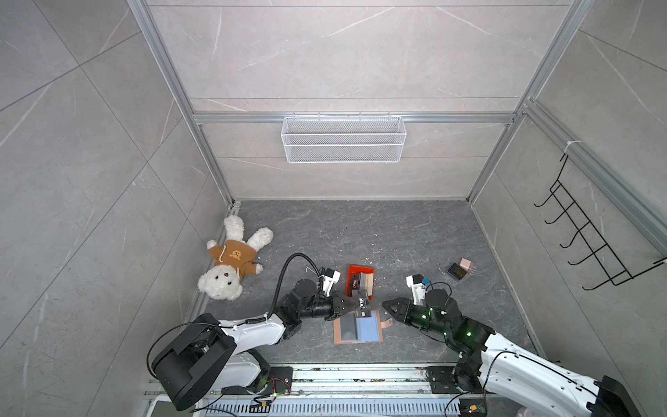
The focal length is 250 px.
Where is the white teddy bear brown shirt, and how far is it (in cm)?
(235, 257), 93.2 cm
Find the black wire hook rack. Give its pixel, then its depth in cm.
(617, 273), 59.1 cm
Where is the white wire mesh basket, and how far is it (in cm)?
(305, 142), 90.3 cm
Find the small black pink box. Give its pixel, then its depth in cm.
(459, 270), 96.7 cm
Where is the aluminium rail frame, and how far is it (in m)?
(328, 390), 0.742 m
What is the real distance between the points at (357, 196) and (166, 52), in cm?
87.6
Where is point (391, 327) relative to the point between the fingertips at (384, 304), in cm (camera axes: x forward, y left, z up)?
5.9, -3.3, -9.5
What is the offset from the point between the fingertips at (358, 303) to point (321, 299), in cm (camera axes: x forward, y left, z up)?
-5.1, 11.1, 3.0
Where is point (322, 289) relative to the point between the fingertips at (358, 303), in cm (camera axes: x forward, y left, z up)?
-3.6, 10.9, 5.5
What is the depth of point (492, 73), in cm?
84.3
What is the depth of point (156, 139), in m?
0.784
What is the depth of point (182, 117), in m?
0.905
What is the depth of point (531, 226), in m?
0.909
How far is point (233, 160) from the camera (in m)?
1.093
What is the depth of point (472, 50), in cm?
79.5
